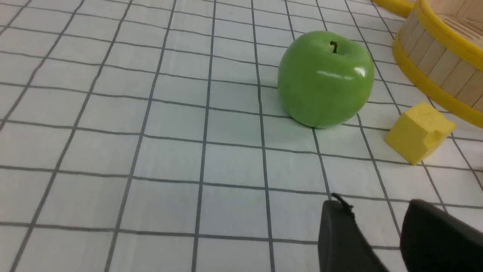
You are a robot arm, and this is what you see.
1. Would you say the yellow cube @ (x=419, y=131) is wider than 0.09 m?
nope
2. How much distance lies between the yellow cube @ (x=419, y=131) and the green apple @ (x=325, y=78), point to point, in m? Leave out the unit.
0.095
